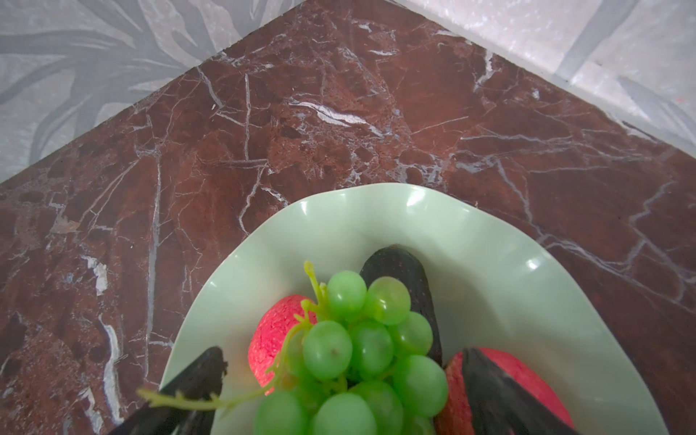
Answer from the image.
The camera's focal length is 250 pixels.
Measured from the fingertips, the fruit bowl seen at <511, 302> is 10.9 centimeters away.
